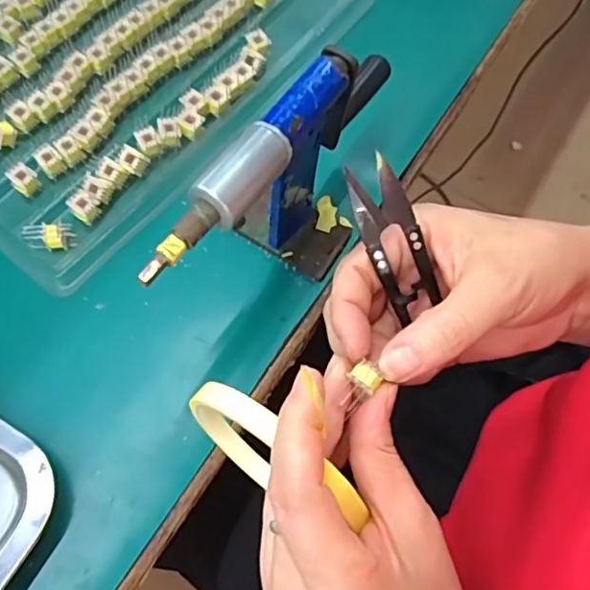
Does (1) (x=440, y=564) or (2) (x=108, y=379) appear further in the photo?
(2) (x=108, y=379)

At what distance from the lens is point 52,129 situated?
0.406 m

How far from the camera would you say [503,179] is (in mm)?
1315

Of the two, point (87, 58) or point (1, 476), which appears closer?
point (1, 476)

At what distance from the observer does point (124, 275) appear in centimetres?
36.4

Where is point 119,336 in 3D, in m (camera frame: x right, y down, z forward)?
(-0.108, 0.026, 0.351)

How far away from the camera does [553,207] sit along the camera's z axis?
1.281 metres

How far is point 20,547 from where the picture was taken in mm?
273

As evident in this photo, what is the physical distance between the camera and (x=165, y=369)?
0.343 meters

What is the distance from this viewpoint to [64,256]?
360 millimetres

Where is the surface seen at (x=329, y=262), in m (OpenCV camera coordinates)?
(0.021, -0.020, 0.372)

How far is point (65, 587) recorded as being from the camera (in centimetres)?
29.0

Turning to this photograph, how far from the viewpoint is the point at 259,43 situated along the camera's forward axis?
422 mm

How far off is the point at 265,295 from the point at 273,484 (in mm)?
188

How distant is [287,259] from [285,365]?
0.067 m

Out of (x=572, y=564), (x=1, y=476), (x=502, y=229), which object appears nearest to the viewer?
(x=572, y=564)

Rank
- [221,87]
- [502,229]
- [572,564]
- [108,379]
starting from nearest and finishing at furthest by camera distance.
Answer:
[572,564], [502,229], [108,379], [221,87]

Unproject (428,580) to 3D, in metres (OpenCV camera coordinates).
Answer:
(0.047, 0.102, 0.208)

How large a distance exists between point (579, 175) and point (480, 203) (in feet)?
0.646

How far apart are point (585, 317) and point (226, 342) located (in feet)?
0.623

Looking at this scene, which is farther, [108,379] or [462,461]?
[462,461]

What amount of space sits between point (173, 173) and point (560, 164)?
3.569 ft

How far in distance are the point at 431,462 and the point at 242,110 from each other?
10.92 inches
